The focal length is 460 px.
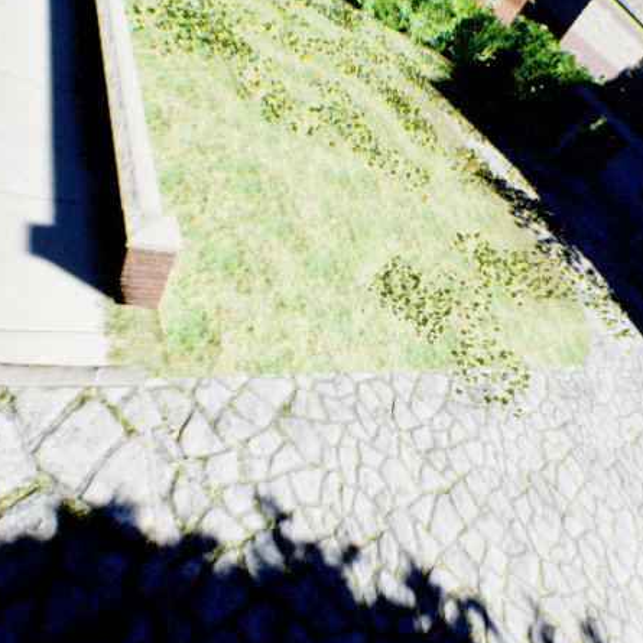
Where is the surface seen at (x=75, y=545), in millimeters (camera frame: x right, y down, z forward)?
(-1708, 1588, 3466)

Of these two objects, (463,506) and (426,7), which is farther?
(426,7)

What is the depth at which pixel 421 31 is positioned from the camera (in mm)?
19482

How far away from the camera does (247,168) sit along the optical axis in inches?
299

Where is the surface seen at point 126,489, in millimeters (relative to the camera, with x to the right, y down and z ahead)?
(-1516, 1334, 3849)

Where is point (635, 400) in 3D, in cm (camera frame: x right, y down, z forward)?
(650, 164, 881)

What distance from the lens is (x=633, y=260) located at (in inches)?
610

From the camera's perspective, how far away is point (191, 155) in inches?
281

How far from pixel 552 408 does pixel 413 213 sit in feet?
15.3

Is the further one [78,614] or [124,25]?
[124,25]

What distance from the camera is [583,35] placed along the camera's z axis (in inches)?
1488

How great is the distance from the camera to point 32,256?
4.74 m

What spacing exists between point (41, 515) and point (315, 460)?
7.50 ft

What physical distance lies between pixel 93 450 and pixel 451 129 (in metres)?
14.1

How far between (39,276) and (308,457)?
3.05m

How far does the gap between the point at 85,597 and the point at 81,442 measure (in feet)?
3.72

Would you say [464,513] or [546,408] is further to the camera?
[546,408]

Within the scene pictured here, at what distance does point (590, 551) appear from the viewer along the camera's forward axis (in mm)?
5607

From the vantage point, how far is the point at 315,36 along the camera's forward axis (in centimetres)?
1358

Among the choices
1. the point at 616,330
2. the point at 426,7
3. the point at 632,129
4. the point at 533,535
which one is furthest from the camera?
the point at 426,7

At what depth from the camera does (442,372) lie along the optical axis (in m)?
6.58

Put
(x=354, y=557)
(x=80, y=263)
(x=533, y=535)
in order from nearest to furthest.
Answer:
(x=354, y=557)
(x=80, y=263)
(x=533, y=535)

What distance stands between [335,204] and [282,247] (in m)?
1.95
